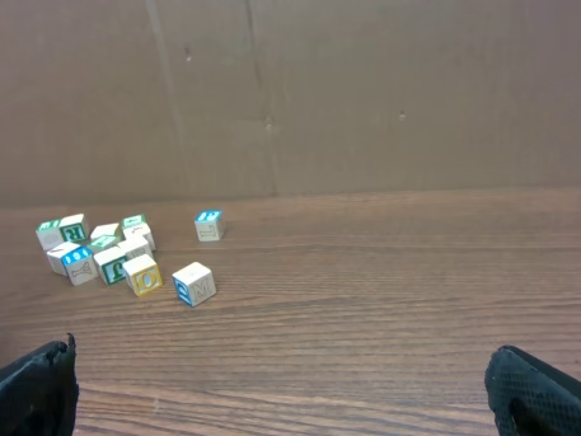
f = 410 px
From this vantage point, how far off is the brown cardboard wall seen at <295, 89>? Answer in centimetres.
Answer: 57.9 centimetres
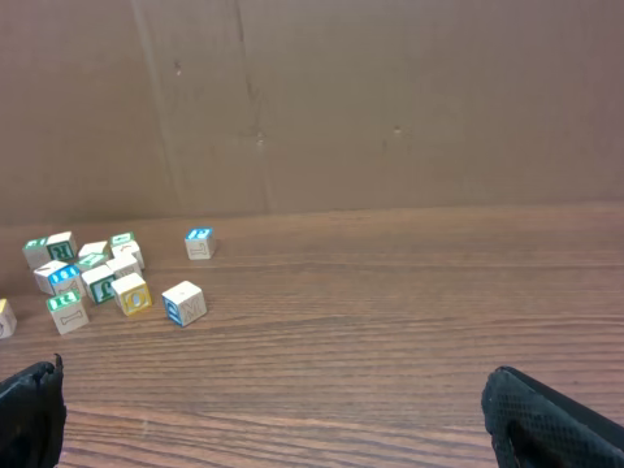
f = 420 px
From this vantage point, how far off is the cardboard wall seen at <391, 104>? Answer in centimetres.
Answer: 56.4 centimetres
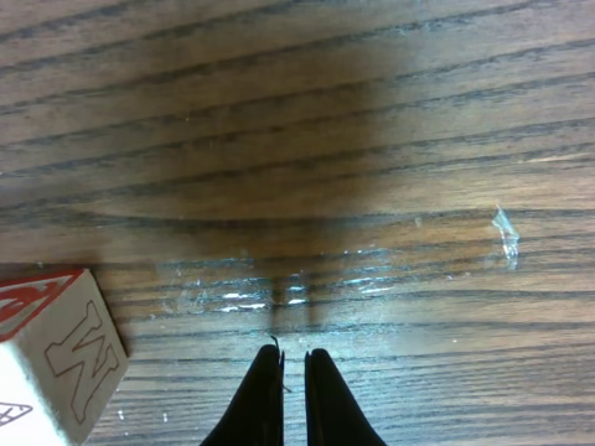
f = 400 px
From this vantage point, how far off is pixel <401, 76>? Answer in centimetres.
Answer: 8.2 centimetres
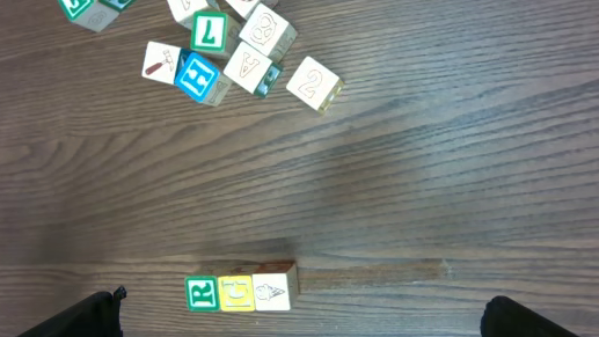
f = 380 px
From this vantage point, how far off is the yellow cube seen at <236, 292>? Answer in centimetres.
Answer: 30.7 centimetres
